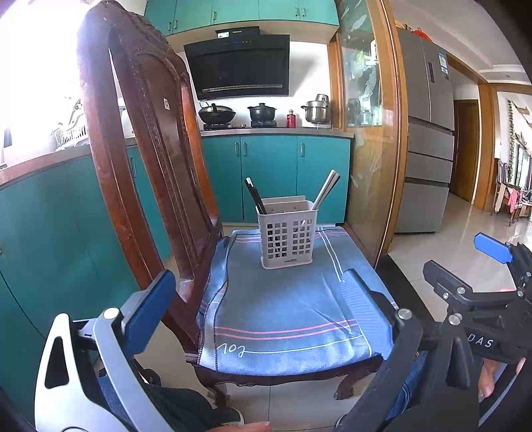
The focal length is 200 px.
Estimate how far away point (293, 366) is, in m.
0.256
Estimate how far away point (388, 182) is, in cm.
91.5
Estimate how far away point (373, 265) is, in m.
1.058
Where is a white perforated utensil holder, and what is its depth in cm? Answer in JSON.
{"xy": [287, 228], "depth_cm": 47.3}
